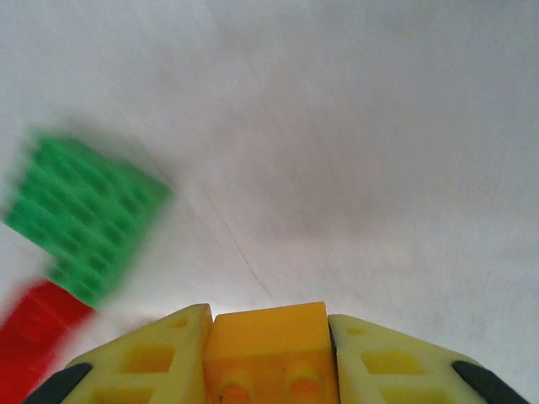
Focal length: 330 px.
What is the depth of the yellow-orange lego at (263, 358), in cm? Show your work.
True span ≈ 2.7 cm
Opposite edges: (203, 365), (333, 352)
Span in the image = √((333 − 203)² + (365 − 352)²) = 131 px
Depth = focal length × true span ÷ span in the image = 330 × 2.7 ÷ 131 = 6.8 cm
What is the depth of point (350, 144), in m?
0.145
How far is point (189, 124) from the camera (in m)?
0.155
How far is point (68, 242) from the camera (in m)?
0.149
